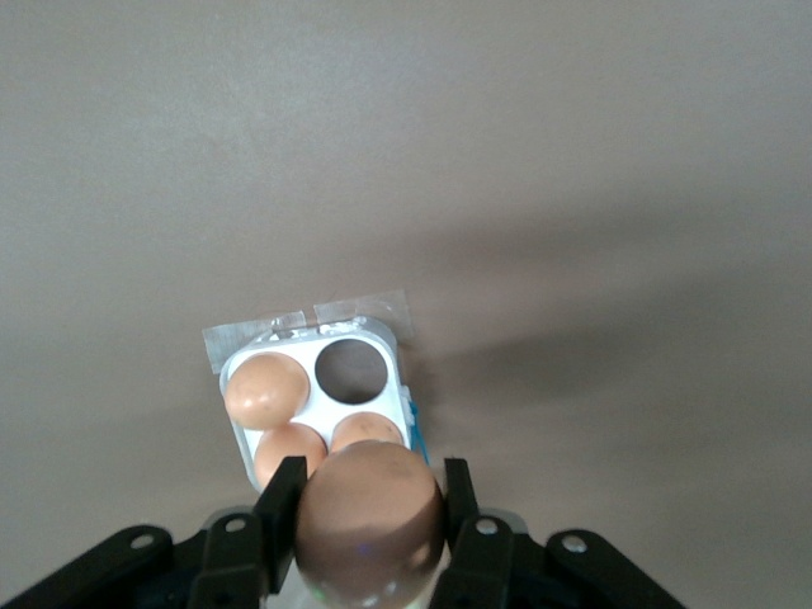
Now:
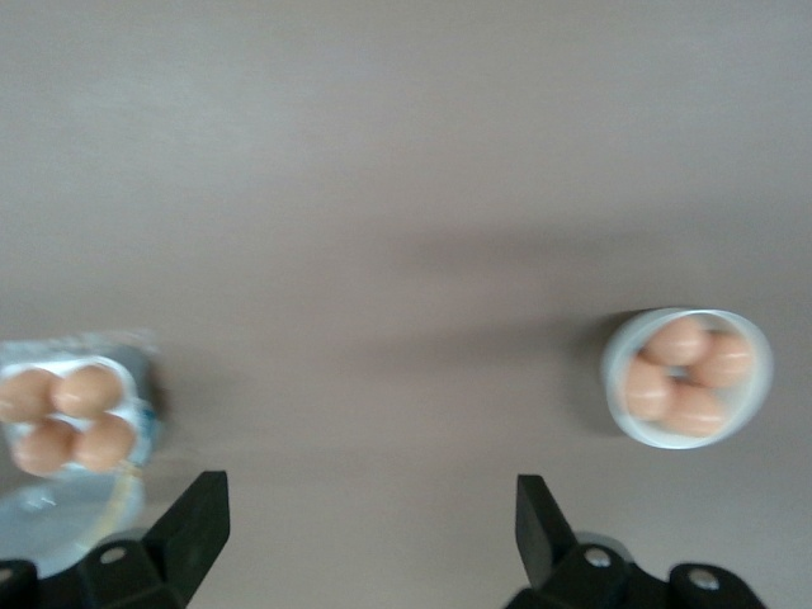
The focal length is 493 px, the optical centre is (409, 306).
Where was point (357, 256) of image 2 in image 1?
[706, 157]
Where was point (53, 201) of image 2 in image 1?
[282, 120]
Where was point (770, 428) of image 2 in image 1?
out of view
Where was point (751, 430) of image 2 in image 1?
out of view
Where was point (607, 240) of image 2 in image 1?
out of view
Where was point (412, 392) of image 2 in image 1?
[772, 353]
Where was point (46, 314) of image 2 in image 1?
[269, 281]
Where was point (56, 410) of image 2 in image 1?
[300, 408]
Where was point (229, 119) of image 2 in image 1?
out of view
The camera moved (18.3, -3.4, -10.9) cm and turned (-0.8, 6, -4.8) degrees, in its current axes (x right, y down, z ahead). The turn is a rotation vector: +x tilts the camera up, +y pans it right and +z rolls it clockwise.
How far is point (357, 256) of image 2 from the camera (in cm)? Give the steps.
Same point in image 1: (706, 157)
Lens distortion: small
With the camera's turn undone = (706, 157) rotated by (0.8, -6, 4.8) degrees = (651, 180)
Shift in x = 651 − 357 = 294 px
Pixels from centre = 651 − 409 = 242 px
Depth = (focal length × move right − pixels from centre × move ahead) / shift = (493 × 18.3 − 242 × (-10.9)) / 294 = (9021.9 − (-2637.8)) / 294 = 11659.7 / 294 = 39.7 cm
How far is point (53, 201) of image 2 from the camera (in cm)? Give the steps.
Same point in image 1: (282, 120)
Lens distortion: small
With the camera's turn undone = (282, 120) rotated by (0.8, -6, 4.8) degrees = (242, 93)
Shift in x = 242 − 53 = 189 px
Pixels from centre = 242 − 409 = -167 px
Depth = (focal length × move right − pixels from centre × move ahead) / shift = (493 × 18.3 − (-167) × (-10.9)) / 189 = (9021.9 − 1820.3) / 189 = 7201.6 / 189 = 38.1 cm
